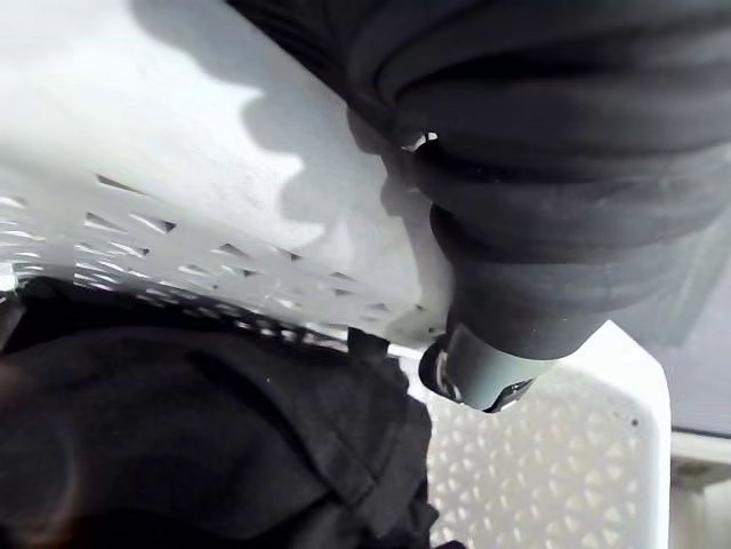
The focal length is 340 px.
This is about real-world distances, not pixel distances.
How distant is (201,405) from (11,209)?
3.20 inches

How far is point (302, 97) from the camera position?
0.218 ft

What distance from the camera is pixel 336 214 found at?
0.248ft

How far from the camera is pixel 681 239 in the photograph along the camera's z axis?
61mm

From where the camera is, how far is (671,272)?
6.8 cm

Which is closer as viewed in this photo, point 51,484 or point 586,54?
point 586,54

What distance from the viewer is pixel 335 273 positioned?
0.085 metres

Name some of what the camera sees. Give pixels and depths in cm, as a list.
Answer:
- black garment (194, 435): 12.2 cm

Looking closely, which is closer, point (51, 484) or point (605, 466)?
point (51, 484)

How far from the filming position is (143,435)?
0.118m

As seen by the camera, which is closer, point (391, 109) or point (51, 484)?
point (391, 109)

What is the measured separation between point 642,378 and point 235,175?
18.2 cm

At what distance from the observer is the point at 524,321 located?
0.080 metres

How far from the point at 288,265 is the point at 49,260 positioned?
112 millimetres

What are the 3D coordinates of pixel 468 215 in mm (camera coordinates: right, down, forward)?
(18, -13, 66)

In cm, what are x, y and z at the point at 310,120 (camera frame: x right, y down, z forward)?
(-1.3, -3.2, 6.8)

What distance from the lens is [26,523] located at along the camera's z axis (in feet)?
0.321

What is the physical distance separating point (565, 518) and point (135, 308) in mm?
228
